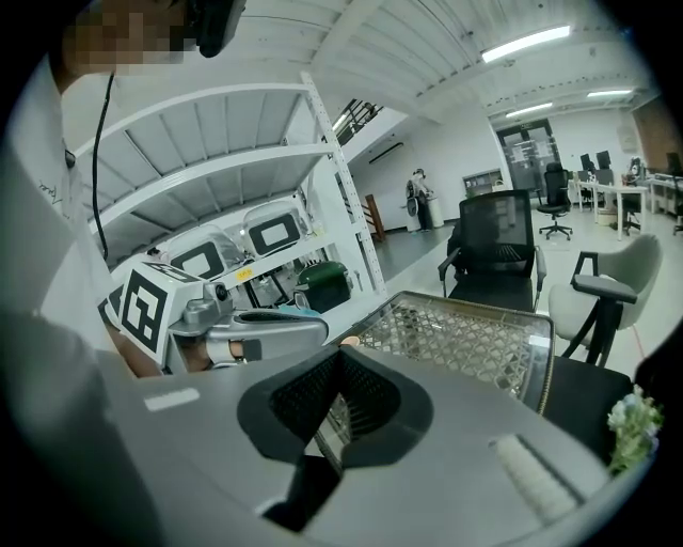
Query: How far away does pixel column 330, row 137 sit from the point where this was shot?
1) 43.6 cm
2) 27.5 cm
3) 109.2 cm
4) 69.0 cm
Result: 4
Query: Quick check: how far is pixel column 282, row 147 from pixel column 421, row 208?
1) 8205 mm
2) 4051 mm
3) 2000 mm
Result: 2
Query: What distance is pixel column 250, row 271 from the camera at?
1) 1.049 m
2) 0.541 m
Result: 2
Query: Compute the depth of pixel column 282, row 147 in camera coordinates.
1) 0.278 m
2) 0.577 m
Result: 2
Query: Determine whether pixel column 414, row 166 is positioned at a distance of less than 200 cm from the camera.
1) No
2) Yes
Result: 1
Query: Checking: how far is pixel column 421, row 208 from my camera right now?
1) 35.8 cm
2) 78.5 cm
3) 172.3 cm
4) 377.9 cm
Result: 4
